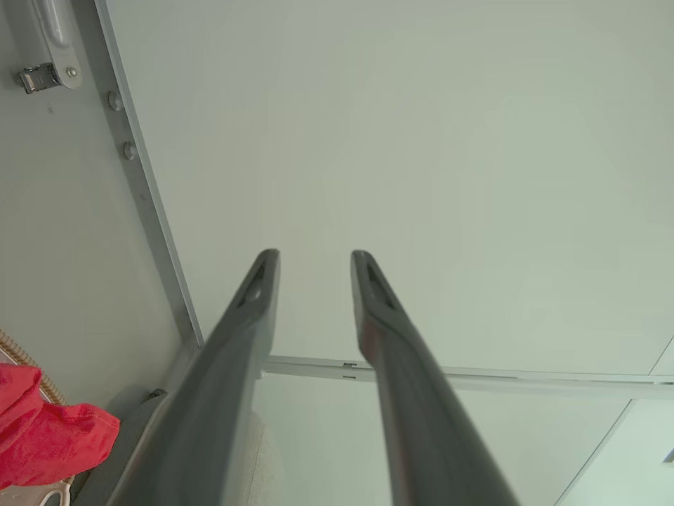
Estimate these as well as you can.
Are the camera and the point at (397,122) more than 100 cm apart? Answer in JSON. Answer: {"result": false}
Which is closer: the point at (551,125), the point at (382,244)? Answer in JSON. Answer: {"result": "point at (551,125)"}
Estimate the camera's range to the point at (97,102). [centimeters] Answer in JSON. Answer: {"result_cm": 49.8}
Q: distance between the point at (382,244) and the point at (393,127) in centimeters? Answer in JSON. Answer: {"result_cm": 22.2}
what depth is the point at (393,127) at
[centimeters] Answer in JSON. Answer: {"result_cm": 58.2}
Tell me the distance between the camera and the point at (620,265). [centimeters] Answer in JSON. Answer: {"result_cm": 63.3}
